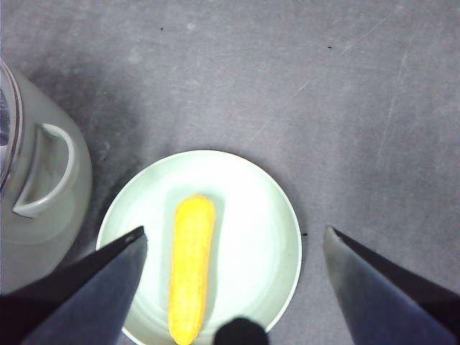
[request] To guard the corn against a sideways collision with the lid, on which side of the corn should a bumper go, left or right?
[reply] left
[request] From the wrist camera's view, on which side of the gripper, right or left, could another object sit without sharing the lid's side?
[reply] right
[request] Measuring distance in pixels from the image's bottom edge, which of the corn or the lid is farther?
[reply] the lid
